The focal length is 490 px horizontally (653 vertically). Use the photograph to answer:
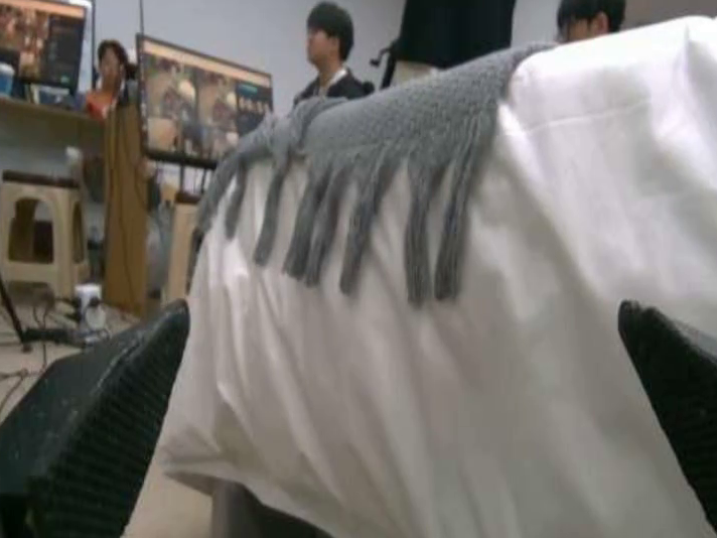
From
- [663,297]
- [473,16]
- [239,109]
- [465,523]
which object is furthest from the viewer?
[239,109]

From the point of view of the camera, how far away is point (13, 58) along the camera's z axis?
2112mm

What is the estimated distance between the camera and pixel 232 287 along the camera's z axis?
0.468 metres

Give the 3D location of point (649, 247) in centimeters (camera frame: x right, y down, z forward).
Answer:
(11.0, -0.6, 18.3)

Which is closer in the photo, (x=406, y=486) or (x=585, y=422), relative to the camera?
(x=585, y=422)

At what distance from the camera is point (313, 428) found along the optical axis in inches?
13.85

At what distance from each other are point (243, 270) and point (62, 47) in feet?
6.972

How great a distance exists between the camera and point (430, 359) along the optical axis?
26.7cm

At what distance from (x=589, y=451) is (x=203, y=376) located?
1.303 feet

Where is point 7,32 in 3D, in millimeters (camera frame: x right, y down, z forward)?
(-1476, -744, 2103)

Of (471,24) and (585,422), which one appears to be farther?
(471,24)

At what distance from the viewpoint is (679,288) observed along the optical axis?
0.171 meters

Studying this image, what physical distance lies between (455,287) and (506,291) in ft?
0.104

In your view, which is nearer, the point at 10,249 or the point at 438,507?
the point at 438,507

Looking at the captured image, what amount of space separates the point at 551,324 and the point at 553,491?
5.3cm

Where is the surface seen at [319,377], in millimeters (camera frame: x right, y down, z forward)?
(-27, 58, 347)

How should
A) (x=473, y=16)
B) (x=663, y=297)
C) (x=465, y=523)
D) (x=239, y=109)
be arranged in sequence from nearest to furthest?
(x=663, y=297), (x=465, y=523), (x=473, y=16), (x=239, y=109)

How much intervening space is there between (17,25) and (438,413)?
249.8cm

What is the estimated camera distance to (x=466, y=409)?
244 mm

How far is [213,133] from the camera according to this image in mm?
1843

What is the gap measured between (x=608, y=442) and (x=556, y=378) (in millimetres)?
29

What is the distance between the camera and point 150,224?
2133 millimetres

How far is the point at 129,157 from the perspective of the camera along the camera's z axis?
207.1 centimetres
